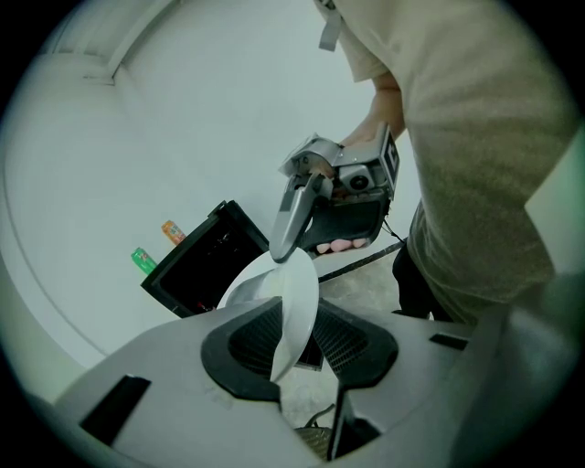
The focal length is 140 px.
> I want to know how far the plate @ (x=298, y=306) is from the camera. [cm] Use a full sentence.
The camera sees the plate @ (x=298, y=306) at a depth of 10.6 cm.
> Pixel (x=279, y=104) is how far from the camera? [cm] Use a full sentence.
Pixel (x=279, y=104) is at a depth of 58.1 cm.
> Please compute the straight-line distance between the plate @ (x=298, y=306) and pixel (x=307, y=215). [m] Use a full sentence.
The Euclidean distance from the plate @ (x=298, y=306) to pixel (x=307, y=215) measures 0.092 m.
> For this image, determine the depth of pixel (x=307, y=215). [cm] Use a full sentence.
Looking through the camera, pixel (x=307, y=215) is about 14.9 cm away.
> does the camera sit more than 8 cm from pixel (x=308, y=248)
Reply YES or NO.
YES
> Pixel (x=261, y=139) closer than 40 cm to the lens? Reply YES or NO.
NO
